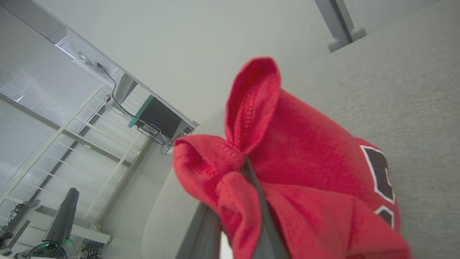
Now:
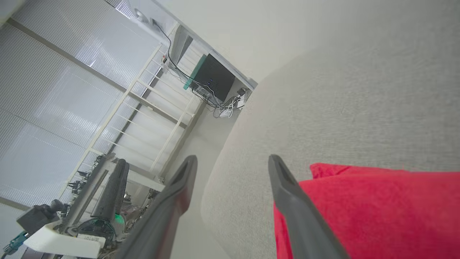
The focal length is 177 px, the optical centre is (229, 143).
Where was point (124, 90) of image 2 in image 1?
[57, 127]
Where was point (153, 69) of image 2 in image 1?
[95, 106]
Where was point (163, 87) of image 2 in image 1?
[105, 124]
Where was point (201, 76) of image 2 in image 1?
[148, 115]
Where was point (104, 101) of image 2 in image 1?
[29, 140]
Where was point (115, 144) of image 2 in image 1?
[40, 188]
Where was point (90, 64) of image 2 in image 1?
[17, 99]
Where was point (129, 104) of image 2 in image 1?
[62, 143]
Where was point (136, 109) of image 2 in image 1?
[71, 148]
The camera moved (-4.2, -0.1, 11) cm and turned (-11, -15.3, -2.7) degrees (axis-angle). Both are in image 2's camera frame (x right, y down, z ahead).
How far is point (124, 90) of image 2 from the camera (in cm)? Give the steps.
In image 1: (57, 127)
Lens distortion: too large to triangulate
Depth ≈ 242.8 cm
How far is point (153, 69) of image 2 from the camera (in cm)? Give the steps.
In image 1: (95, 106)
Lens distortion: small
With the camera's turn undone = (95, 106) rotated by (11, 15.3, 2.7) degrees = (155, 72)
Parallax in y = 72 - 69 = 3 px, too small to triangulate
Depth ≈ 253.8 cm
